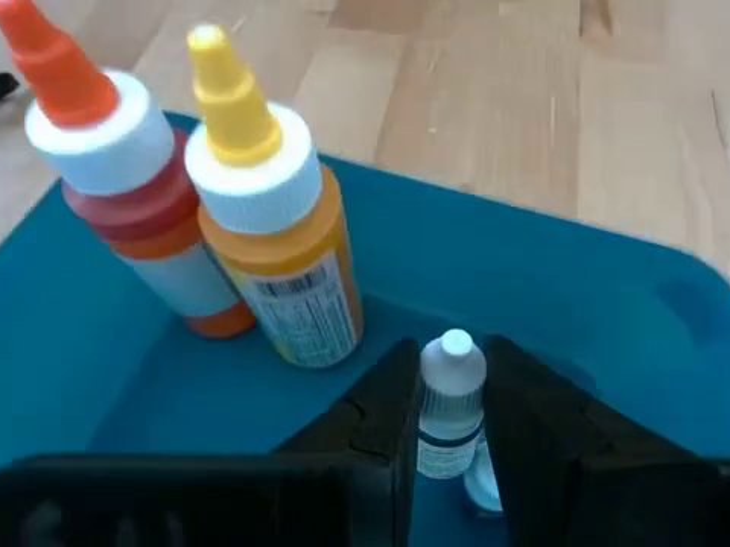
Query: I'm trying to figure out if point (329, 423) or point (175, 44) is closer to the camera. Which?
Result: Point (329, 423)
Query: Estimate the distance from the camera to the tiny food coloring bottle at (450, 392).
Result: Roughly 96 mm
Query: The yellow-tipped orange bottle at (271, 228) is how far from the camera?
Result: Roughly 111 mm
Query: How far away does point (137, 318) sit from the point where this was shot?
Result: Roughly 198 mm
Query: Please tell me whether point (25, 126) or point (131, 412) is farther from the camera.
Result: Point (25, 126)
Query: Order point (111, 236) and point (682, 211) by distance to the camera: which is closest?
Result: Point (111, 236)
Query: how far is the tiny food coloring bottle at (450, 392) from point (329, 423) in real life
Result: Roughly 36 mm
